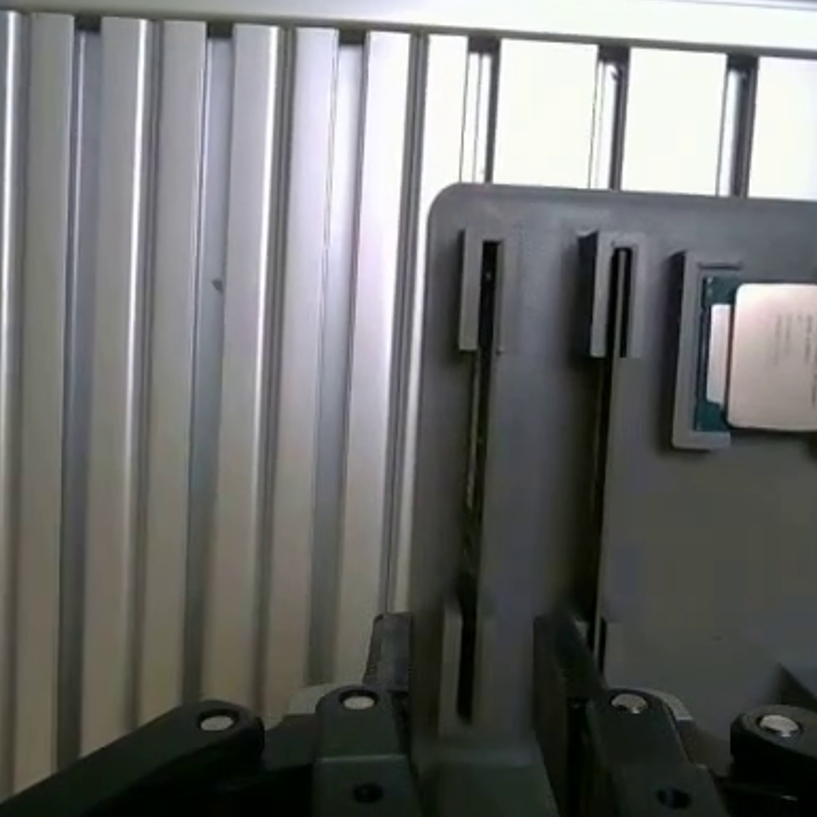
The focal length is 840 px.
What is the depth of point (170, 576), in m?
0.264
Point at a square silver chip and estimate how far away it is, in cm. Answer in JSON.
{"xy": [796, 348], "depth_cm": 24.0}
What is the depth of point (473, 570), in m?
0.253
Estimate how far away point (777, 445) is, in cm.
25.5
